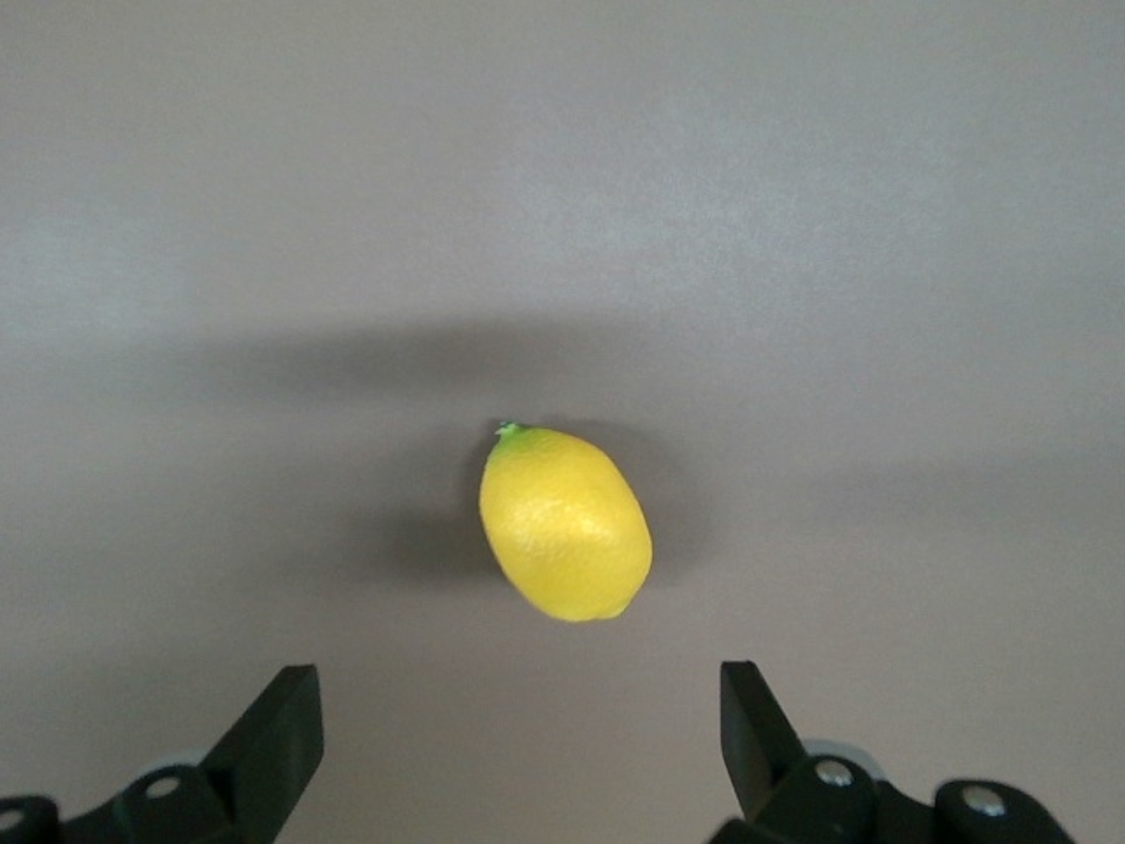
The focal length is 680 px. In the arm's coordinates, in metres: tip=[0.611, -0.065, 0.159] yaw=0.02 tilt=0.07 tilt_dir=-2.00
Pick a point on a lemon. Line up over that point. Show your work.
Lemon: at (559, 510)
Spot straight below the gripper: (544, 526)
Error right in the image ~ 0.006 m
Error up in the image ~ 0.006 m
Image right, in the arm's axes = (cos(yaw), sin(yaw)) = (cos(0.02), sin(0.02)) = (1.000, 0.020)
Image up, in the arm's axes = (-sin(yaw), cos(yaw)) = (-0.020, 1.000)
Move = error right * image right + error up * image up = 0.006 * (1.000, 0.020) + 0.006 * (-0.020, 1.000) = (0.006, 0.006) m
New position = tip + move = (0.611, -0.065) + (0.006, 0.006) = (0.617, -0.059) m
Length of the move = sqrt(0.006**2 + 0.006**2) = 0.008 m
Lined up before moving (within 0.02 m)? 0.008 < 0.02, so yes
